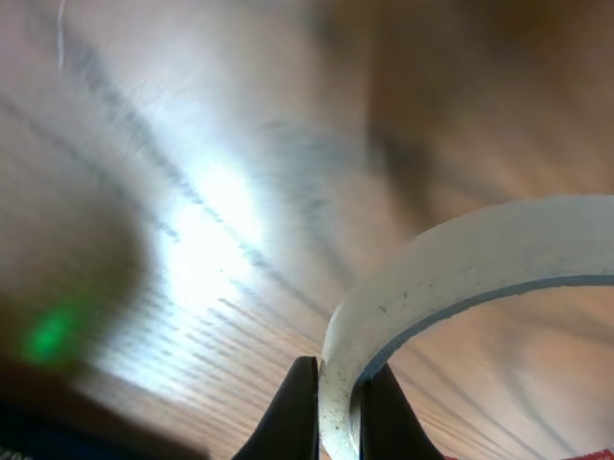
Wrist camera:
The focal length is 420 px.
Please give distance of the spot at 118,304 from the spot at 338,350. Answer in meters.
0.117m
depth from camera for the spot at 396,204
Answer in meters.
0.142m
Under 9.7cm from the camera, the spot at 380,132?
nope
